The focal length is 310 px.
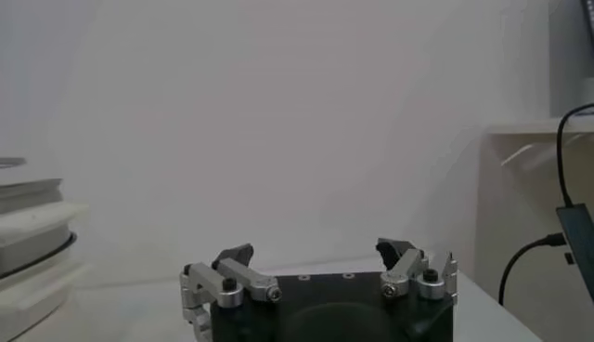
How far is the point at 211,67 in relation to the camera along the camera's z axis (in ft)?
1.73

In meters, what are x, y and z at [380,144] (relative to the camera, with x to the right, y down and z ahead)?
(0.143, -0.057, 0.544)

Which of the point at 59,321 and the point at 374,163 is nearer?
the point at 59,321

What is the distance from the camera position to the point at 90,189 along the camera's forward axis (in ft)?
1.85

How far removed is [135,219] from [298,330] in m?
0.55

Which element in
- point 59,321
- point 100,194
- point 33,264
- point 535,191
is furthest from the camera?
point 100,194

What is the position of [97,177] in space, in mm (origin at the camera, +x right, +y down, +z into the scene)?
(-373, 2, 561)

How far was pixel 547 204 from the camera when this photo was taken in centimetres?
50.3

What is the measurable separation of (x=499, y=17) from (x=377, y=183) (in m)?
0.35

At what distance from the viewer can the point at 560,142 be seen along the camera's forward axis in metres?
0.36

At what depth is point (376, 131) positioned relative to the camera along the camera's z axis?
54.1 centimetres

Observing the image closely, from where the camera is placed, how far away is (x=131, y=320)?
453 millimetres

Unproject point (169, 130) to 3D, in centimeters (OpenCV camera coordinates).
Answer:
(-23.3, -8.2, 54.6)

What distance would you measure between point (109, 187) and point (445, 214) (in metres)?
0.62

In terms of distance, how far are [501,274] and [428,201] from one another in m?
0.19

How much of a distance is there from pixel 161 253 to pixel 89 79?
33.9cm

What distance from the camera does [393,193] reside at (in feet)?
1.83

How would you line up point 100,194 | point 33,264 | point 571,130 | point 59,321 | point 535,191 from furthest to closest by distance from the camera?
point 100,194
point 535,191
point 571,130
point 59,321
point 33,264

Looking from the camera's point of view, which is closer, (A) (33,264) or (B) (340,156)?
(A) (33,264)

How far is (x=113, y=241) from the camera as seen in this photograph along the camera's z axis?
57.9 centimetres

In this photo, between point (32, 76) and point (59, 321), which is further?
point (32, 76)

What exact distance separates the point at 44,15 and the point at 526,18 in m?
0.82

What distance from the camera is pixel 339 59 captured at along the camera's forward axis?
20.57 inches
